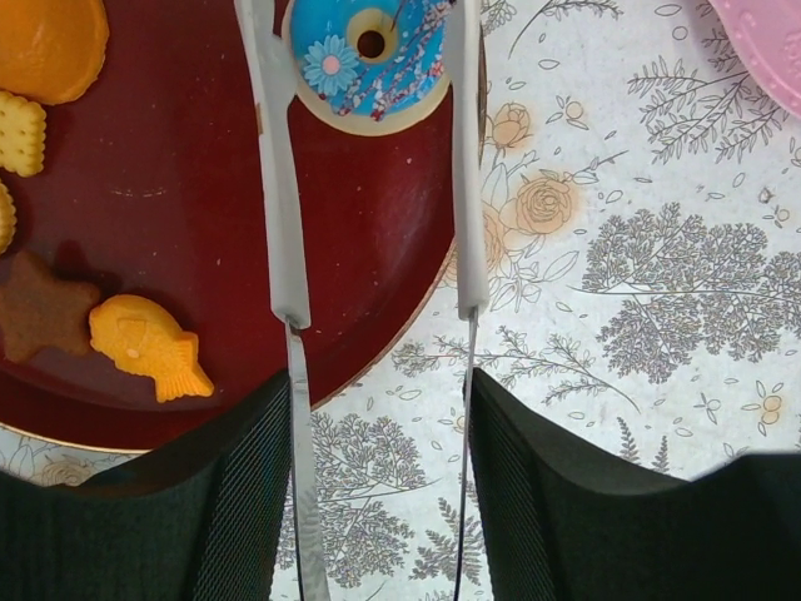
axial distance tip to the brown star biscuit at pixel (x=40, y=306): 0.07 m.
the orange fish-shaped biscuit at pixel (x=140, y=337) horizontal side vs hand: Left.
remaining TCP advance to the orange fish-shaped biscuit at pixel (x=140, y=337): 0.06 m.
